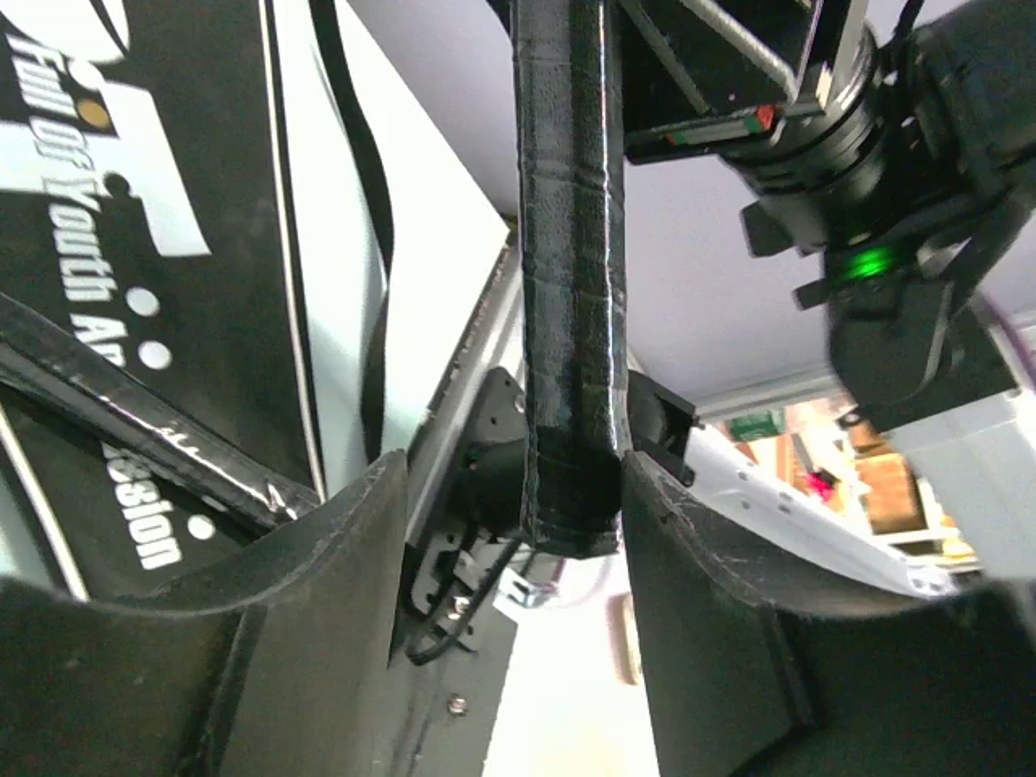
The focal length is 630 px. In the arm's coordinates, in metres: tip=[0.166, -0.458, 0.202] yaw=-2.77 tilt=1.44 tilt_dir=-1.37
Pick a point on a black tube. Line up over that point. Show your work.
Black tube: at (567, 41)
Spot straight below the gripper: (515, 468)
Gap right in the picture ≈ -0.034 m, after correcting for the viewing angle (in raw pixels, the point is right of the landing spot)
Gap up in the picture ≈ 0.080 m
Picture right, in the arm's axes = (cos(yaw), sin(yaw)) = (cos(-2.77), sin(-2.77)) = (-0.932, -0.363)
Picture up, in the arm's axes = (-sin(yaw), cos(yaw)) = (0.363, -0.932)
Move = gap right × picture right + gap up × picture up = -0.034 × (-0.932, -0.363) + 0.080 × (0.363, -0.932) = (0.061, -0.062) m
New position = tip + move = (0.166, -0.458) + (0.061, -0.062) = (0.227, -0.520) m
Distance to move = √(0.061² + (-0.062)²) = 0.087 m
Lined up already (within 0.02 m)? 0.087 ≥ 0.02, so no
